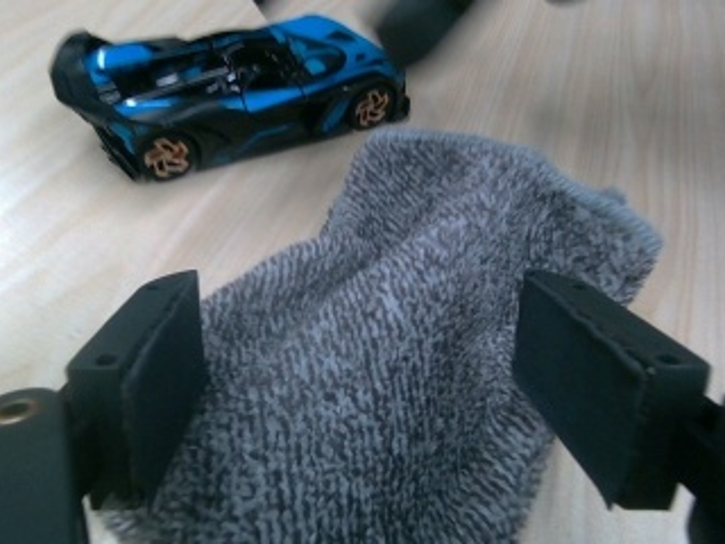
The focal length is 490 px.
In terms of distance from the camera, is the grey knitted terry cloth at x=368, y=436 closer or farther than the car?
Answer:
Closer.
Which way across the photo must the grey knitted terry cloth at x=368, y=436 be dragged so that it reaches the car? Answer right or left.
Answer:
Left.
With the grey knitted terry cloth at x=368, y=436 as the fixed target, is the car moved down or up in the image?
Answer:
Down.
